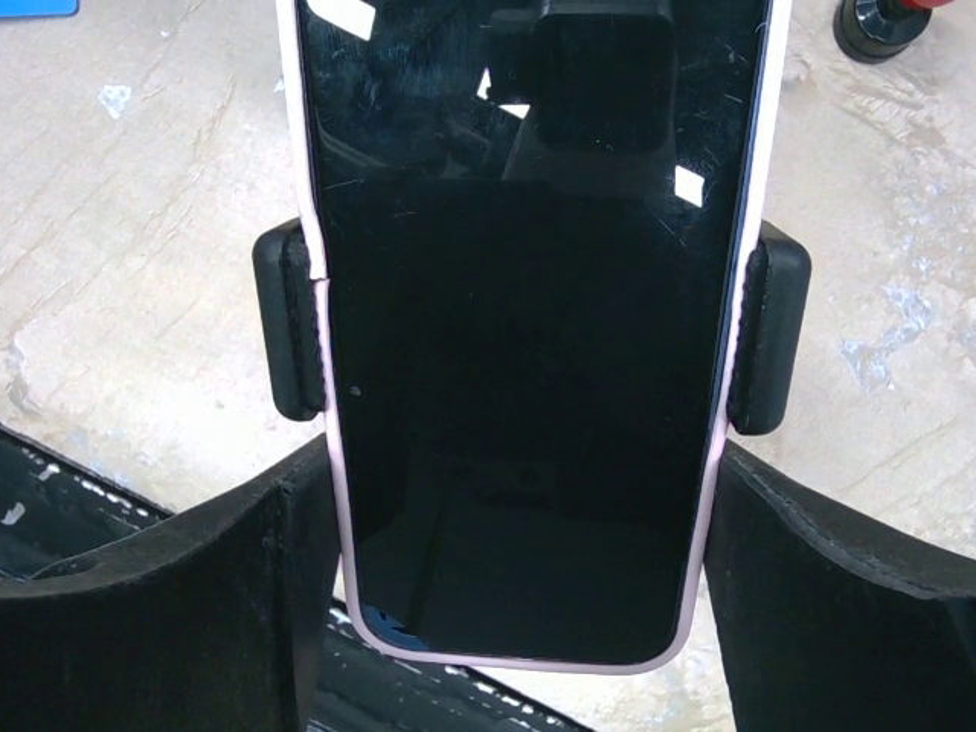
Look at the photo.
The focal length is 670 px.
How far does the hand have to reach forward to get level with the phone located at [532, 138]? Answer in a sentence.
The gripper's remaining advance to be level with the phone located at [532, 138] is 1.2 centimetres.
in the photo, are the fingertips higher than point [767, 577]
Yes.
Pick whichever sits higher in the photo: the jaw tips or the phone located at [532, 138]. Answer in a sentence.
The phone located at [532, 138] is higher in the photo.
